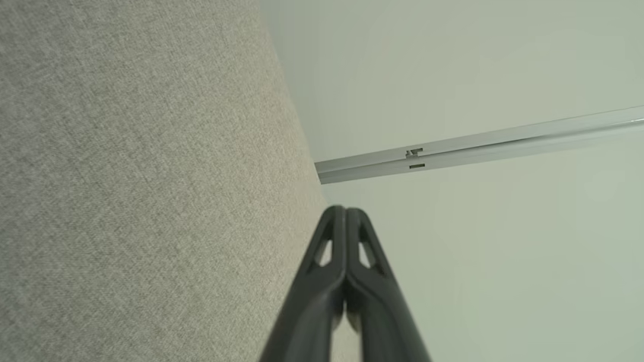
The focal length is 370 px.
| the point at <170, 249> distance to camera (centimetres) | 18.8 |
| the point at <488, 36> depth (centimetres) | 67.3 |
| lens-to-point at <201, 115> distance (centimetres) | 22.9 |
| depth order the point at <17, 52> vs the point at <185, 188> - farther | point at <185, 188> |
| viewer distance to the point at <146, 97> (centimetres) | 18.8 |
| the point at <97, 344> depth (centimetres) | 14.6 |
